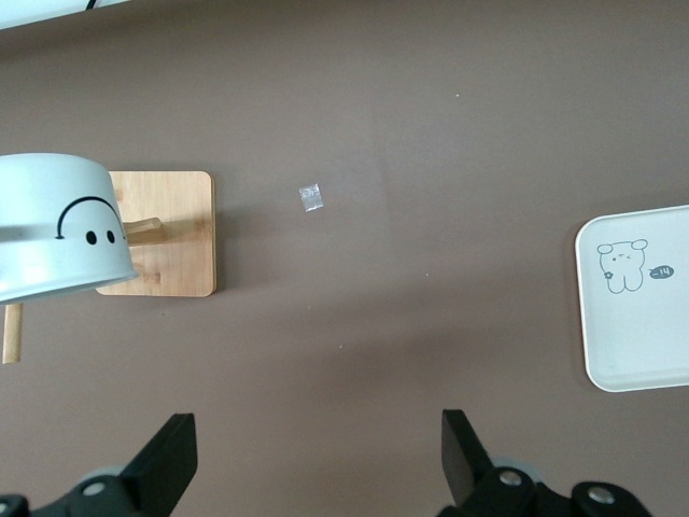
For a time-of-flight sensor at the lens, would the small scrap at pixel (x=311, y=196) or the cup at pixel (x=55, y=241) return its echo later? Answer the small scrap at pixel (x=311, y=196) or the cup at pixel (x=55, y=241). The small scrap.
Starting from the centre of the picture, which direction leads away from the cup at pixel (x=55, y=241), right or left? Right.
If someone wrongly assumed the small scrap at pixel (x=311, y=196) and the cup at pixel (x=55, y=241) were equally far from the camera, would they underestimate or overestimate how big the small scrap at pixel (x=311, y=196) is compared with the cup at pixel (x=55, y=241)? Underestimate.
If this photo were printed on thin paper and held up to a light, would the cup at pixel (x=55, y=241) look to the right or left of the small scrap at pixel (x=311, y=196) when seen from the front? Left.
